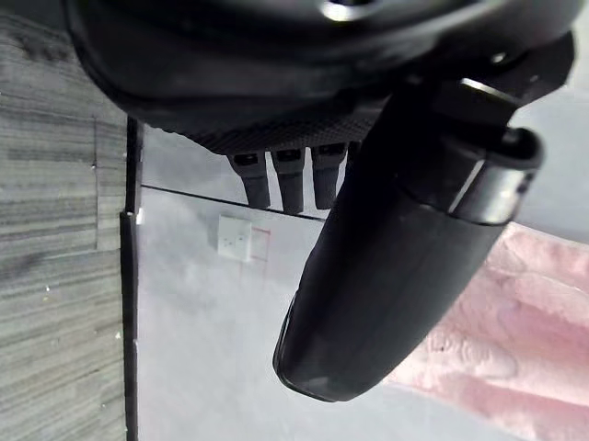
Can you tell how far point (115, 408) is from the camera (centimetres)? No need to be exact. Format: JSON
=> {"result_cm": 89}
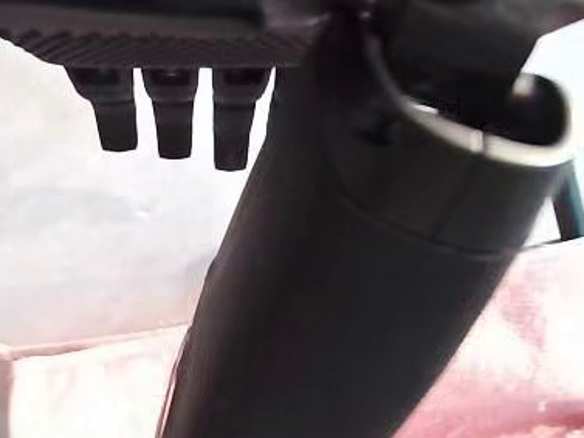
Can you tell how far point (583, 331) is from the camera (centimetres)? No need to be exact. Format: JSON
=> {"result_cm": 26}
